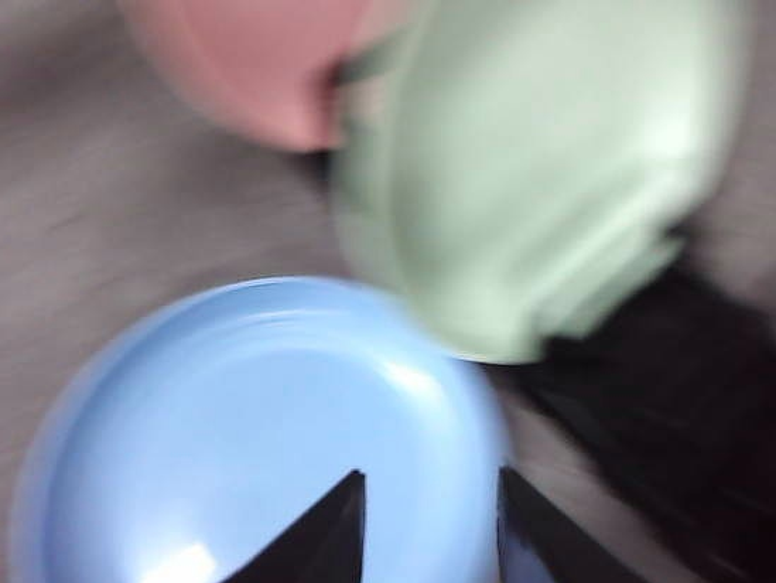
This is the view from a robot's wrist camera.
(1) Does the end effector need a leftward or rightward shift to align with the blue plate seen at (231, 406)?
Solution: Should be left.
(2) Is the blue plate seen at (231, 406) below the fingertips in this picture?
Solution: No.
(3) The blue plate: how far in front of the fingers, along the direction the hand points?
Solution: 16.4 centimeters ahead.
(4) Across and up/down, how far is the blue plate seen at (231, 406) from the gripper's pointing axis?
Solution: You'd move 9.4 centimeters to the left and 6.7 centimeters down.
